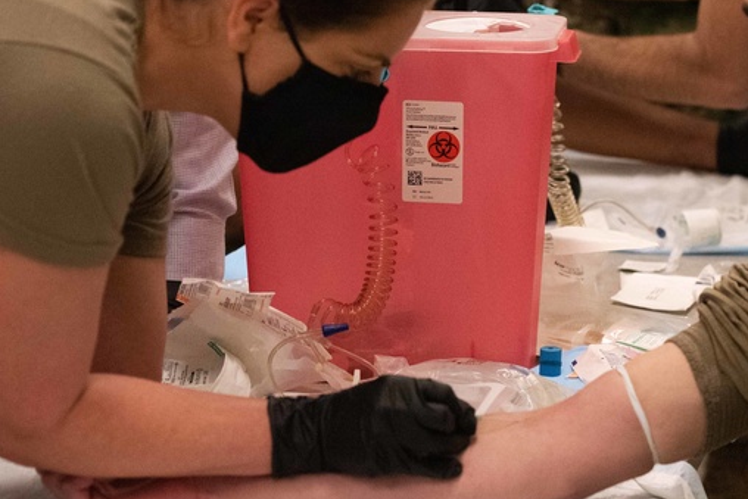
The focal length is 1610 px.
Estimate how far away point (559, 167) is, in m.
2.293
